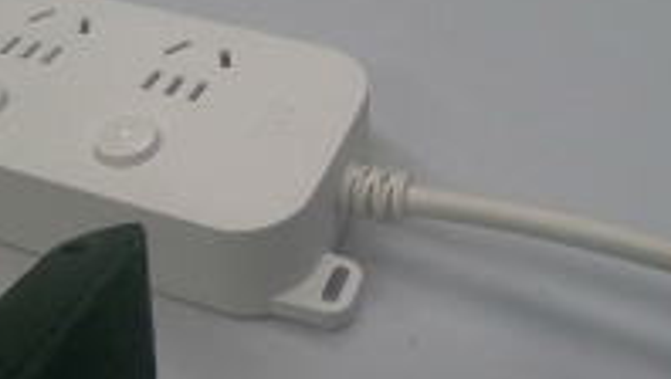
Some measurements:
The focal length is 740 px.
camera to the spot at pixel column 140, row 62 distance pls
I need it in cm. Leave out the unit. -> 19.0
Is the spot at pixel column 415, row 313 more distant from the camera than 10 cm? (Y/N) -> Y
What's the depth to the spot at pixel column 489, row 316, in cm? Leave out the unit. -> 17.5
In three-dimensional space, how far apart are the spot at pixel column 32, row 160 and the spot at pixel column 415, row 313, in cm? Leave out the unit. -> 9.5
please estimate depth for the spot at pixel column 635, row 360
I need it in cm. Leave out the unit. -> 16.8
Tell which is farther away: the spot at pixel column 384, row 120 or the spot at pixel column 659, row 336. -> spot at pixel column 384, row 120
